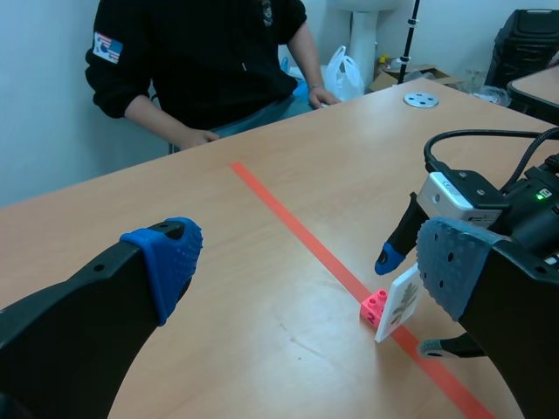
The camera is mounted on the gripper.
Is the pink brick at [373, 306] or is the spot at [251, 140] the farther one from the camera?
the spot at [251, 140]
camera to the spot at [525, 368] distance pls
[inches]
3 in
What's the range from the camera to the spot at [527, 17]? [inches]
78 in
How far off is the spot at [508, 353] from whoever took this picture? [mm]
91 mm
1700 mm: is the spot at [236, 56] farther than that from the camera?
no
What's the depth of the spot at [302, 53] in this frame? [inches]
42 in
